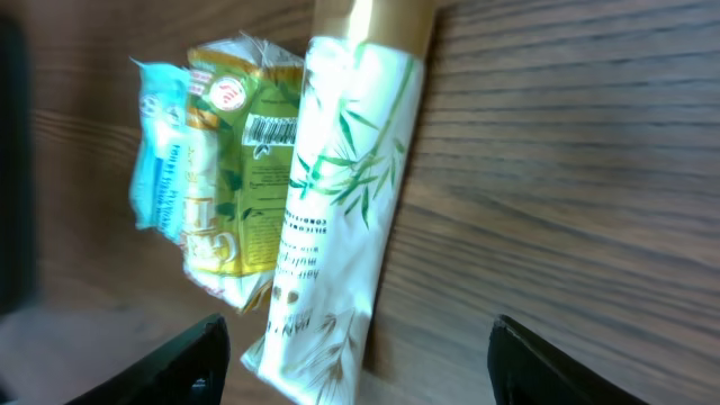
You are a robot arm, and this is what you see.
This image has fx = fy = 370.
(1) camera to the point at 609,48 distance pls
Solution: 13.2 centimetres
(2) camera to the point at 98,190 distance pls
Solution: 32.6 centimetres
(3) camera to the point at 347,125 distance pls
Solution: 13.5 centimetres
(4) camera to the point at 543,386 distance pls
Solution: 6.8 centimetres
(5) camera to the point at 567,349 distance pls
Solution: 15.2 centimetres
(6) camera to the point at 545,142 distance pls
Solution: 14.6 centimetres
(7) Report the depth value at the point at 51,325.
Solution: 41.8 centimetres
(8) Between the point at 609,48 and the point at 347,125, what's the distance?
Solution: 10.0 centimetres
